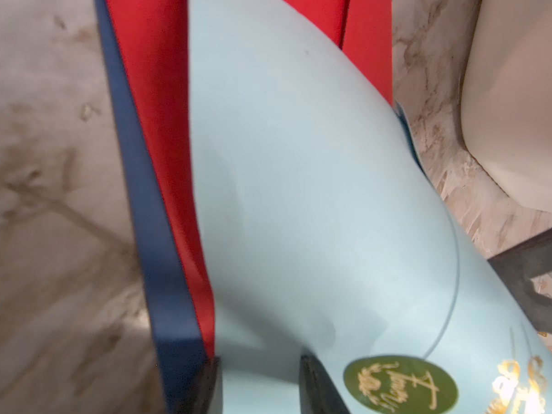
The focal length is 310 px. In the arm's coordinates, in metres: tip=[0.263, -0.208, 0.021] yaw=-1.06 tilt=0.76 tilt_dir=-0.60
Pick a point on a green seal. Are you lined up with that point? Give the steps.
Green seal: pixel (402, 386)
Going straight down, the gripper lands at: (262, 372)
Gap right in the image ≈ 0.026 m
Gap up in the image ≈ 0.001 m
Image right, in the arm's axes = (cos(yaw), sin(yaw)) = (cos(-1.06), sin(-1.06)) = (0.489, -0.872)
Image up, in the arm's axes = (-sin(yaw), cos(yaw)) = (0.872, 0.489)
Move = gap right × image right + gap up × image up = 0.026 × (0.489, -0.872) + 0.001 × (0.872, 0.489) = (0.014, -0.022) m
Goal = tip + move = (0.263, -0.208) + (0.014, -0.022) = (0.277, -0.230) m
Distance to move = √(0.014² + (-0.022)²) = 0.026 m
Lined up (within 0.02 m)? 0.026 ≥ 0.02, so no
